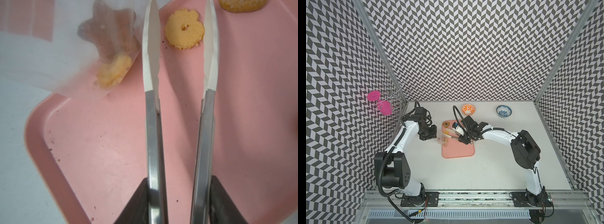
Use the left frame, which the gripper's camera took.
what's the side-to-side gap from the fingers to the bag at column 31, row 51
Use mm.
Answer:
left: 170
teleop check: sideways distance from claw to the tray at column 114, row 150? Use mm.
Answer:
left: 65
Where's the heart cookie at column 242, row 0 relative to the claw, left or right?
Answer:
right
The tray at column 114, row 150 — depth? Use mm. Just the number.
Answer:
146
